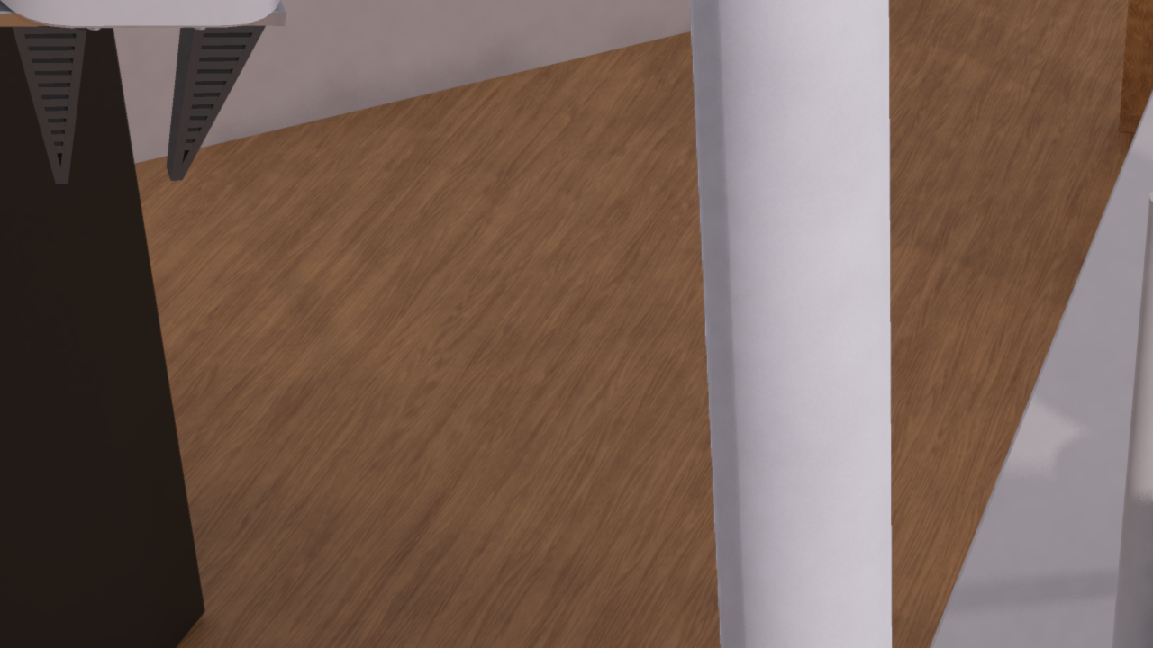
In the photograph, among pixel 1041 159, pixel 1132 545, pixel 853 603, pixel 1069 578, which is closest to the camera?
pixel 853 603

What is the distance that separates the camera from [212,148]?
3.70 m

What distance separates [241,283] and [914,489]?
101.6 cm

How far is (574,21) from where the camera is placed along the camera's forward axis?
3886mm

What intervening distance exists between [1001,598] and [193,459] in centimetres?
188.4

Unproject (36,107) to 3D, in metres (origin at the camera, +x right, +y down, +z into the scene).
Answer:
(-0.177, -0.071, 0.804)

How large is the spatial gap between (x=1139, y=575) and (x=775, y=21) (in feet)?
1.98

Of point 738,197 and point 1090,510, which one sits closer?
point 738,197

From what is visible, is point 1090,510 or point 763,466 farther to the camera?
point 1090,510

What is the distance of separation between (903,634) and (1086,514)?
136.7 centimetres

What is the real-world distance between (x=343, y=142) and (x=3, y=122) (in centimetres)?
151.7

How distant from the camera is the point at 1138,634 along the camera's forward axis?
44.16 inches

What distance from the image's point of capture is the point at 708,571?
2.74 m

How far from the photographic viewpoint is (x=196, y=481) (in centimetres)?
293.9

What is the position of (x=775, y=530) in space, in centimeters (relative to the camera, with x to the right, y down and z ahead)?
(5.2, 5.4, 64.2)

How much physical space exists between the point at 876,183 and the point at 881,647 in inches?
5.65

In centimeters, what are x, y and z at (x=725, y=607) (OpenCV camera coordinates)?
(4.1, 7.8, 67.2)

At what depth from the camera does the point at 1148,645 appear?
1.13 meters

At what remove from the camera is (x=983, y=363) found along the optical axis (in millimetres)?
3084

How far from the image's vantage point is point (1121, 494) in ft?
4.25

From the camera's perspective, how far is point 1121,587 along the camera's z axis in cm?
111.5

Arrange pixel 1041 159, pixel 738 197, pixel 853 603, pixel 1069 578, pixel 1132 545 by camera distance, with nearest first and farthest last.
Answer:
1. pixel 738 197
2. pixel 853 603
3. pixel 1132 545
4. pixel 1069 578
5. pixel 1041 159

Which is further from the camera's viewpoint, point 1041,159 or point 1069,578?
point 1041,159
